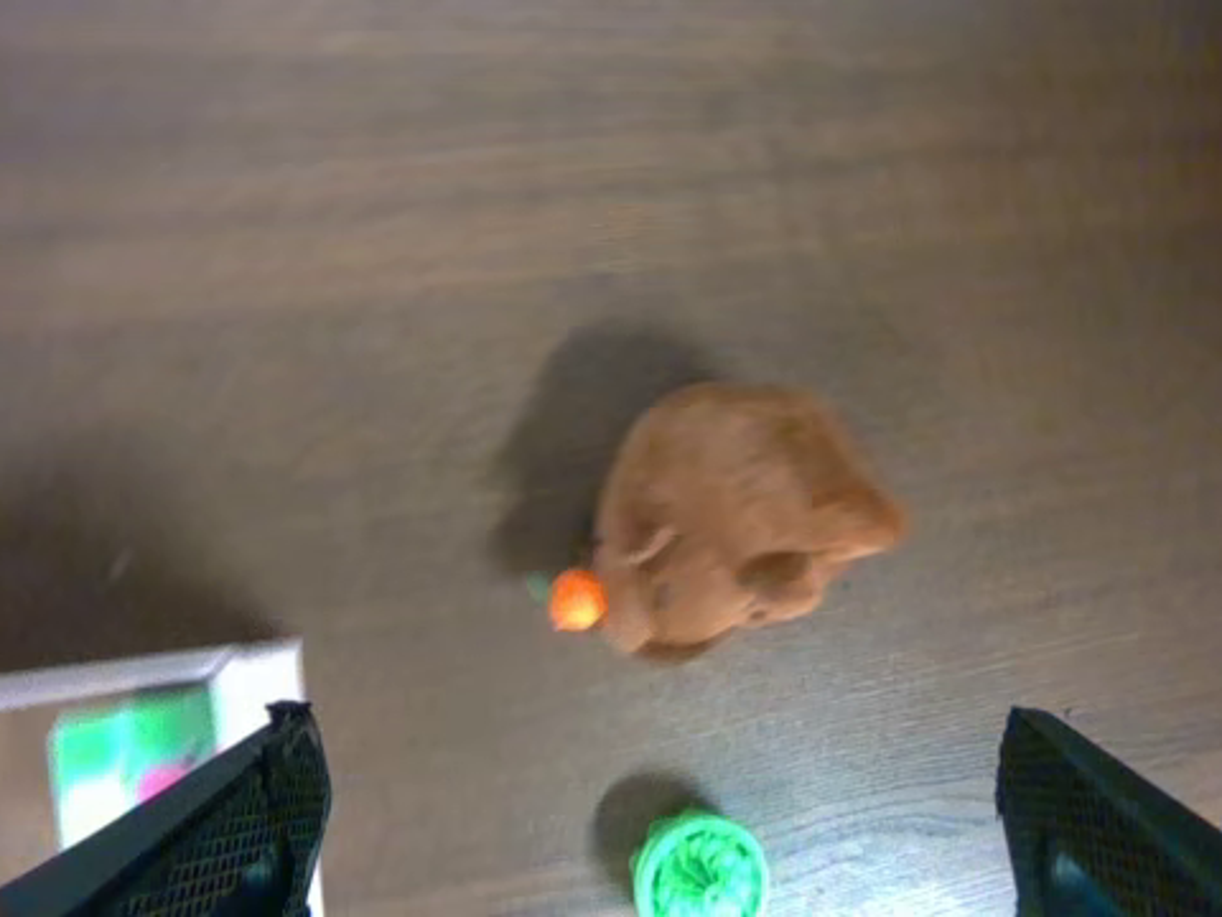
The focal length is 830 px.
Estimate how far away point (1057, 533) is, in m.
0.406
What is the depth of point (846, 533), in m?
0.292
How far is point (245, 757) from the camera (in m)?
0.079
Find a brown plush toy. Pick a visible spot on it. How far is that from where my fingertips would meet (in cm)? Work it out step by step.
Where the fingertips would meet: pixel (640, 759), depth: about 9.5 cm
Brown plush toy: pixel (742, 505), depth: about 29.3 cm
Ahead = object depth - fingertip depth = 29.3 - 9.5 = 19.8 cm
Right of the fingertips: about 3.6 cm
Down from the fingertips: about -1.7 cm
Distance = sqrt(ahead^2 + right^2 + down^2) = sqrt(19.8^2 + 3.6^2 + (-1.7)^2) = 20.2 cm
